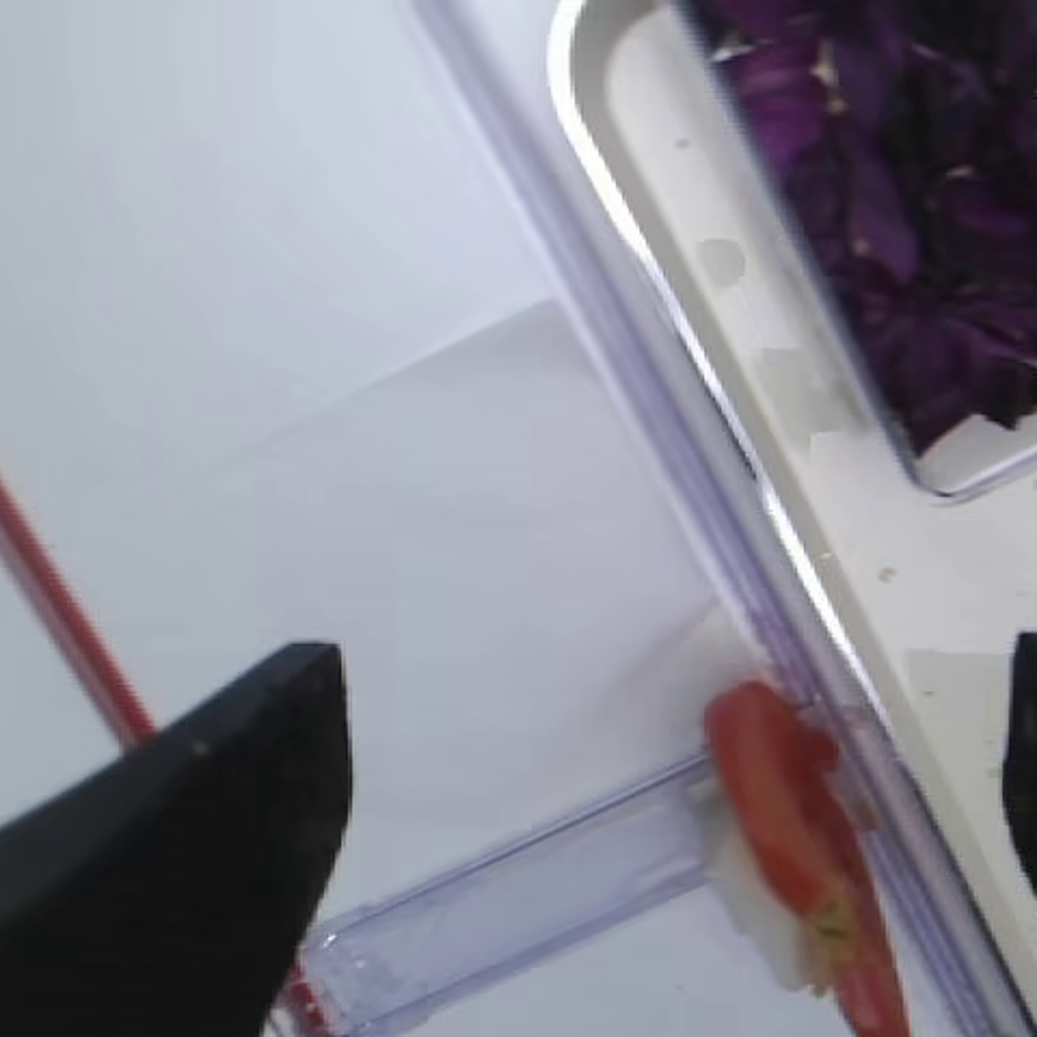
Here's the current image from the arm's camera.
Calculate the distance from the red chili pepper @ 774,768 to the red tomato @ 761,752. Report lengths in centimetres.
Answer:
0.4
